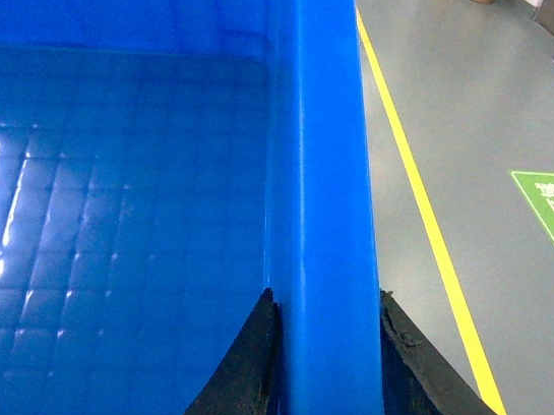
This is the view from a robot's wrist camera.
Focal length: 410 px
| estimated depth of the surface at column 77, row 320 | 21.8cm. |
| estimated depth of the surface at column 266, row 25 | 26.0cm. |
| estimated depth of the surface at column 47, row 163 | 25.4cm. |
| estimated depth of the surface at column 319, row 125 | 8.7cm. |
